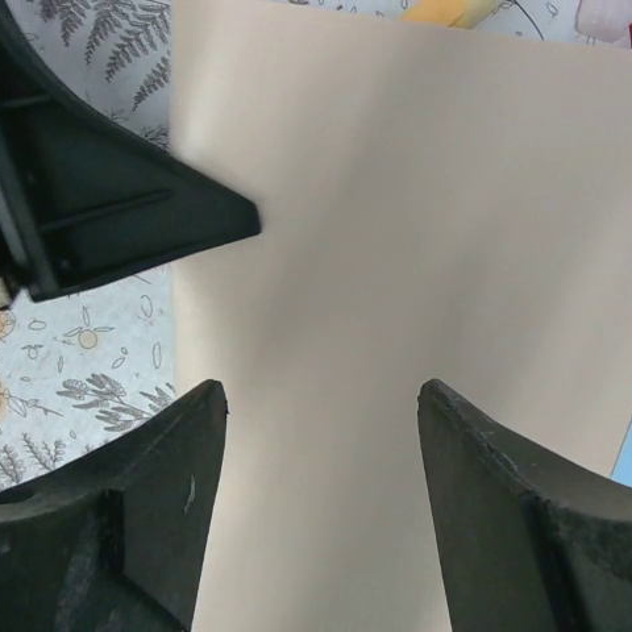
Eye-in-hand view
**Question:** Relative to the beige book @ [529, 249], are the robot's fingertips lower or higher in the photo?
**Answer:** lower

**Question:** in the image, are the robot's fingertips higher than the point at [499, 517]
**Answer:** yes

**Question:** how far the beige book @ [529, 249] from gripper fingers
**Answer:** 16.5 cm

